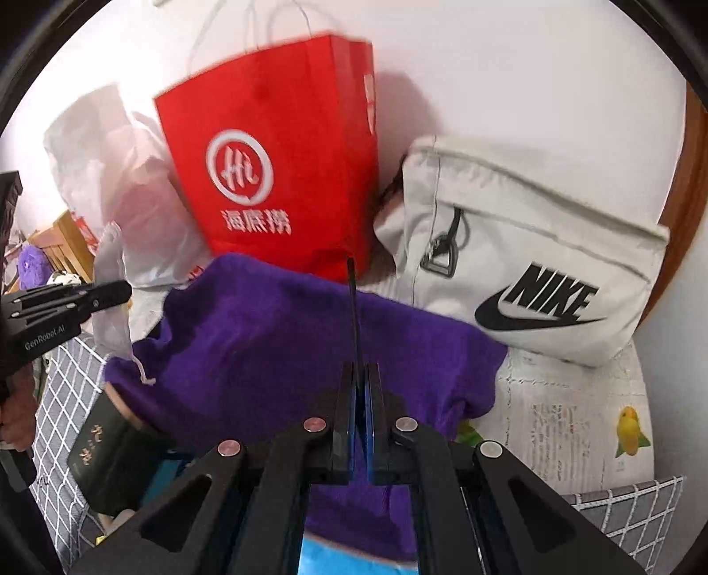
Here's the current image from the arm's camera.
Question: Pixel (239,205) — depth? Report lengths in centimeters. A rough figure will do. Just the number.
Answer: 27

Question: Find the distance between pixel (223,137) and the camera. Report lengths in centimeters. A rough figure will do. Just the number.
Answer: 21

Question: Along the viewing direction, how far away is pixel (133,270)? Report lengths in centimeters. A rough figure will do. Just the number.
Answer: 30

Question: Depth estimate for pixel (319,382), please. Report lengths in centimeters. A rough figure will do. Just the number.
Answer: 24

Question: Along the camera's viewing axis, how much farther is pixel (328,284) than pixel (336,494)? Report lengths in centimeters. A rough figure will do. Just the number.
Answer: 11

Question: How much distance separates the camera from pixel (241,386)? Report lengths in centimeters. A rough figure will do. Just the number.
Answer: 24

